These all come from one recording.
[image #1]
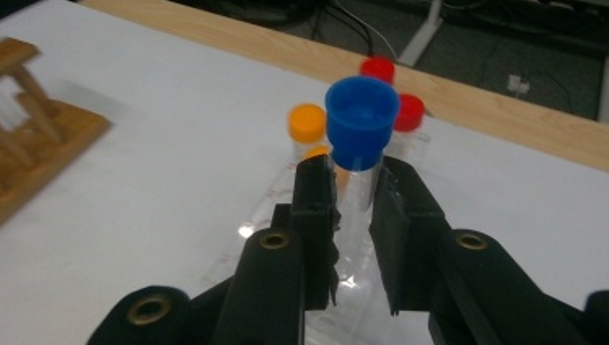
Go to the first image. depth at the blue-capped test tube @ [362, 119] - 7 centimeters.
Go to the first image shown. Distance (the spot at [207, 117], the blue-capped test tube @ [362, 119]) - 32 centimeters.
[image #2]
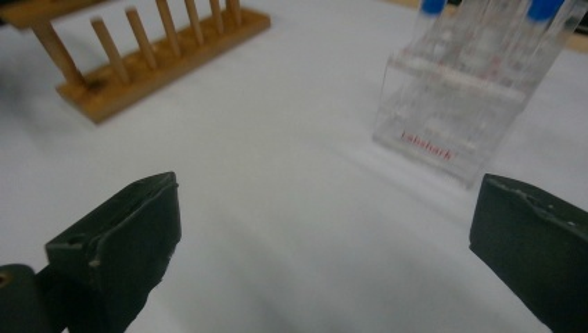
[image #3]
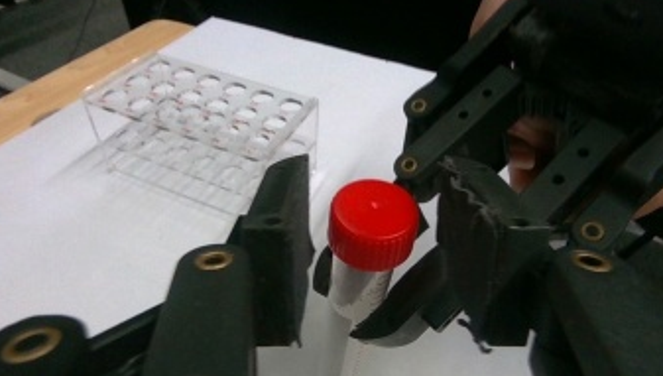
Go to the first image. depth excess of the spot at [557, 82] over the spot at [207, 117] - 98 centimeters.
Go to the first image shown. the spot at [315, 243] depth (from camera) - 8 centimeters.
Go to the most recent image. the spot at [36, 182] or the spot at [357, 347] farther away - The spot at [36, 182].
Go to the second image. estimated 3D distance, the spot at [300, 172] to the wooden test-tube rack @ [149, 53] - 19 centimeters.
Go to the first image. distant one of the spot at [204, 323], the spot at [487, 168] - The spot at [487, 168].
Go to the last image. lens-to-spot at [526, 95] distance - 14 centimeters.
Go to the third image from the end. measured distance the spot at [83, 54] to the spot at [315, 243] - 48 centimeters.
